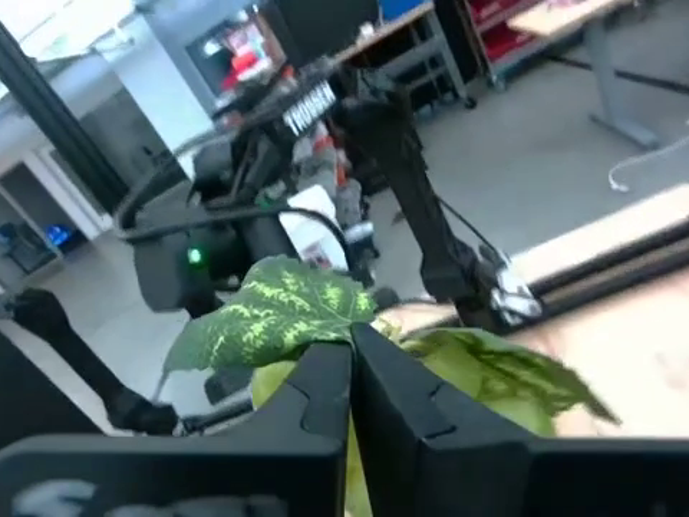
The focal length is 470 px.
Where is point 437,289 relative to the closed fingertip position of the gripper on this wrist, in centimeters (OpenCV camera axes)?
(13.2, 2.6, 58.3)

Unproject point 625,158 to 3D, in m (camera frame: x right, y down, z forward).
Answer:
(1.387, -0.497, 2.448)

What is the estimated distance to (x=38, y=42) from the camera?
4.132 m

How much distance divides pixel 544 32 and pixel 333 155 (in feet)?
4.293

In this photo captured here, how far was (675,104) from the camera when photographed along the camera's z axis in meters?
2.647

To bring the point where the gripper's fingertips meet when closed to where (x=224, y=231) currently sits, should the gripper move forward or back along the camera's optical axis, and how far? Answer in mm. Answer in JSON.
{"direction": "forward", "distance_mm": 252}

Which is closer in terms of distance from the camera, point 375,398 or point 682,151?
point 375,398

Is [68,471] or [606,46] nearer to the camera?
[68,471]

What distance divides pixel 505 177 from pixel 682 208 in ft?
7.311

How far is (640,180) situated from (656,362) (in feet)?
6.586

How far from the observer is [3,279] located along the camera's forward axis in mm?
4807

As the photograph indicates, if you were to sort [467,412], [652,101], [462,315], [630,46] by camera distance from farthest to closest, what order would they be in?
1. [630,46]
2. [652,101]
3. [462,315]
4. [467,412]

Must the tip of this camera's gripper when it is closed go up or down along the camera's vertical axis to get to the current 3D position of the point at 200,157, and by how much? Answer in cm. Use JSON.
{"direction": "up", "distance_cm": 10.9}

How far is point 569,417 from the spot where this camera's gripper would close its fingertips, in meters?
0.560

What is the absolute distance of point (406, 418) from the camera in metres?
0.064

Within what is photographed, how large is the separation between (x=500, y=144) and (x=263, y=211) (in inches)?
126.38

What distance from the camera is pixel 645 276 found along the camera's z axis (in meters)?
0.677

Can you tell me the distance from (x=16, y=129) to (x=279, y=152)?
5551 millimetres

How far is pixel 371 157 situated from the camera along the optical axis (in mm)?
600

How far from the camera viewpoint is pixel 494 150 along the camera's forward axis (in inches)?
129.41

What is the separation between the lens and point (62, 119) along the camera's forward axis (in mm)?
544

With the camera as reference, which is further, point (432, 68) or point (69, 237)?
point (69, 237)

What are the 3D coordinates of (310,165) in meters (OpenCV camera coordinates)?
(-0.213, -0.562, 2.829)

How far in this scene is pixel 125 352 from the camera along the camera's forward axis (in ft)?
11.541

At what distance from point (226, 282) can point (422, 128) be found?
4.302 metres

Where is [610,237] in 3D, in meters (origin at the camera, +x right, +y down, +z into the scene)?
(0.419, -0.033, 0.778)

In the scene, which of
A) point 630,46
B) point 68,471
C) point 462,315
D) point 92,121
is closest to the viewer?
point 68,471
